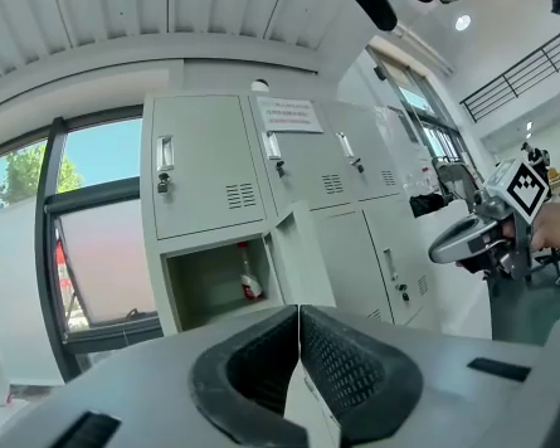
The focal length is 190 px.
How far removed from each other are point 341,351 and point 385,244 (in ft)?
2.083

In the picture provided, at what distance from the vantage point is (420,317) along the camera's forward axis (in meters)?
0.587

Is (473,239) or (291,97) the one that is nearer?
(473,239)

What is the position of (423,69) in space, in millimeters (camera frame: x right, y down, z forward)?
(3676, -4025, 3264)

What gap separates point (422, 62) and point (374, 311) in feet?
19.678

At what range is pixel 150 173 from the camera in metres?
0.424

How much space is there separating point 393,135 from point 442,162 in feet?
4.980

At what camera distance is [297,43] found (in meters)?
1.311

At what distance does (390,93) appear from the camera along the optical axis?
1831 millimetres

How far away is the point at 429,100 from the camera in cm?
312.4

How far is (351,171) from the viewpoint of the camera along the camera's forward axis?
0.632 meters

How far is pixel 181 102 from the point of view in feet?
1.602

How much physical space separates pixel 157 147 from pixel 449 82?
7018 millimetres

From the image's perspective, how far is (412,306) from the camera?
58.2 centimetres

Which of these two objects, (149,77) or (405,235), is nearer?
(405,235)

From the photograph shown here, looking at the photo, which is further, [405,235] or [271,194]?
[405,235]

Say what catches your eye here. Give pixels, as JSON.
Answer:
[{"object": "window", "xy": [102, 248]}]

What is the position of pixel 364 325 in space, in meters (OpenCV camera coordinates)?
(0.038, 0.048, 0.078)
